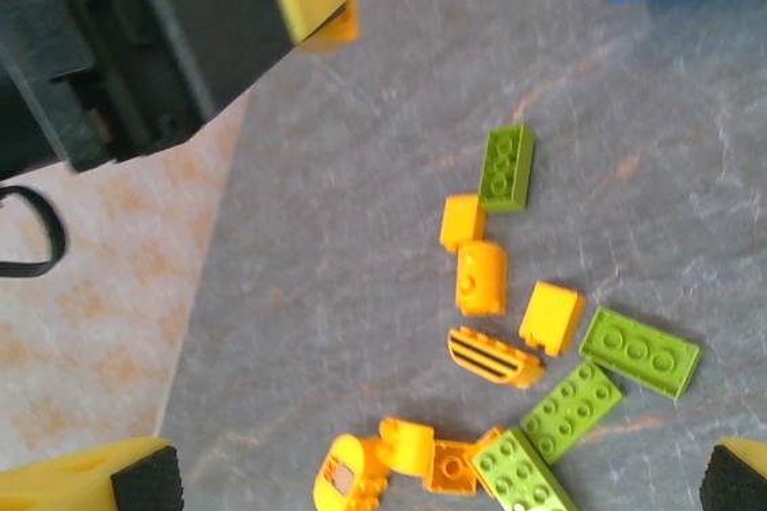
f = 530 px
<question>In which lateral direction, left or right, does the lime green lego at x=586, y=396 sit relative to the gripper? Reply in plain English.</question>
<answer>Easy: right.</answer>
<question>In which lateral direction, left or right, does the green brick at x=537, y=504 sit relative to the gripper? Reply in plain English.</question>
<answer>Easy: right.</answer>
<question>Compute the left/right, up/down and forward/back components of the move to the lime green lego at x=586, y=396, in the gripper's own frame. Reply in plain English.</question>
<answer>The gripper should go 3.5 inches right, 5.6 inches down and 7.4 inches forward.</answer>
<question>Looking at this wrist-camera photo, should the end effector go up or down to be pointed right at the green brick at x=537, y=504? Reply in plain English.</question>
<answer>Down, toward the green brick at x=537, y=504.</answer>
